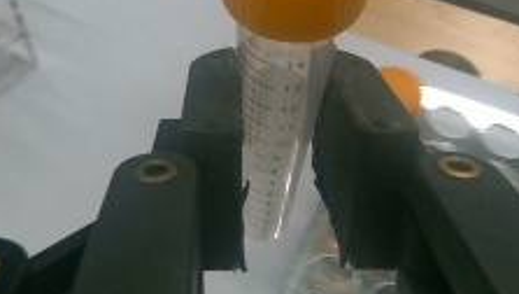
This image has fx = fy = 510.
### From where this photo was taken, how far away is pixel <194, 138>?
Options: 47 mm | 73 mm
73 mm

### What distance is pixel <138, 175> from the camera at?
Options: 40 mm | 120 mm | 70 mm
70 mm

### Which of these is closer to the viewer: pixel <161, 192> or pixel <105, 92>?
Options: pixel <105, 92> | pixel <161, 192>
pixel <161, 192>

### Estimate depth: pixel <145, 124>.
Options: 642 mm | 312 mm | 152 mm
312 mm

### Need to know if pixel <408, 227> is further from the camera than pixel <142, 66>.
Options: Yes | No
No

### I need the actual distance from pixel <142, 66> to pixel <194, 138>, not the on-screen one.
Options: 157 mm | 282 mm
282 mm

